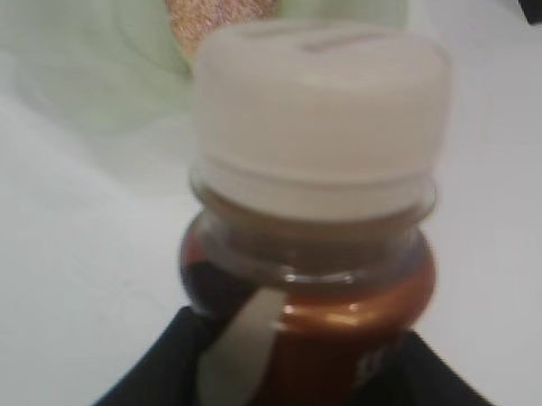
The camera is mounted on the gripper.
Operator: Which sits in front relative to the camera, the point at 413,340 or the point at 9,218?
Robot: the point at 413,340
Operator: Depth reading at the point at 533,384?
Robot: 10.0 inches
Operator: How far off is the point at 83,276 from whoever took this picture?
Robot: 10.2 inches
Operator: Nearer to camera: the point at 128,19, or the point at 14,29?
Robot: the point at 14,29
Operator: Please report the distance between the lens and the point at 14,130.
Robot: 11.1 inches
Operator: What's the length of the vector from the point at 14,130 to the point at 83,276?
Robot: 3.3 inches
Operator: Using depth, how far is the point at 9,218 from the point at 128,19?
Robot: 4.8 inches
